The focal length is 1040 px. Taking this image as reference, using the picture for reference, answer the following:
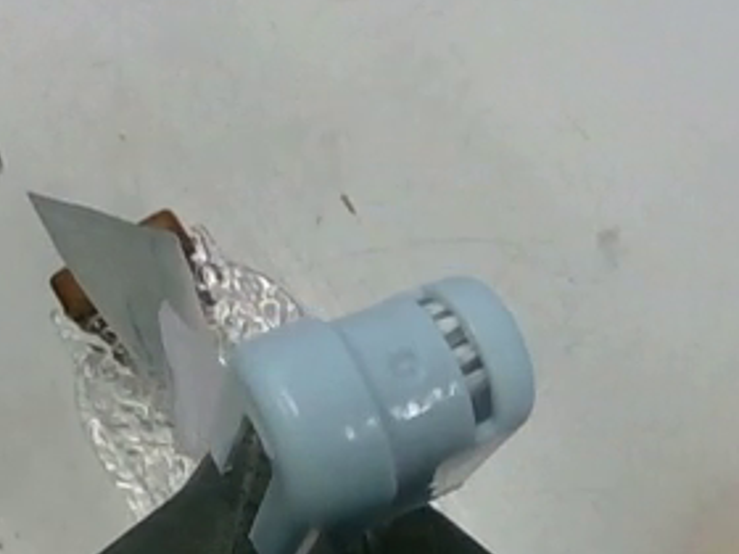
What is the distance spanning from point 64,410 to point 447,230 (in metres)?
0.204

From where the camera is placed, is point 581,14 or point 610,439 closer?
point 610,439

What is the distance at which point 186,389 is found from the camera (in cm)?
31.9

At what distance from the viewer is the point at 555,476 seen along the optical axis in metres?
0.472

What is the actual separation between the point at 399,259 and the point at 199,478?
399 millimetres

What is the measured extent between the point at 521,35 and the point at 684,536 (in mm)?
264

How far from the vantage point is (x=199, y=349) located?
33.2 cm

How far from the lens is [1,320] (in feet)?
1.648

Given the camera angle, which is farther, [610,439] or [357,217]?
[357,217]

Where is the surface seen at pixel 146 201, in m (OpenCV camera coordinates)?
(-0.113, -0.038, 0.523)

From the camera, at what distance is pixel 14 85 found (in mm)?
549

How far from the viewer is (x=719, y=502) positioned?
46.6 centimetres

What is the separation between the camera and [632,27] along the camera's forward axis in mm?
552

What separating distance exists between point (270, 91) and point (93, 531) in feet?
0.783

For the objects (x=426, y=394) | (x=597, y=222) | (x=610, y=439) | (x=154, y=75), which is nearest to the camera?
(x=426, y=394)

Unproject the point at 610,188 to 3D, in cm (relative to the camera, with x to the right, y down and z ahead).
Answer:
(11.9, -4.3, 52.0)

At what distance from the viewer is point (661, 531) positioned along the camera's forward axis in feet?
1.516

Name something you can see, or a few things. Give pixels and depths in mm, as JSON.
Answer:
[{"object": "tray", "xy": [104, 391], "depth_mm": 486}, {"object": "toothbrush", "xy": [384, 404], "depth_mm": 74}]
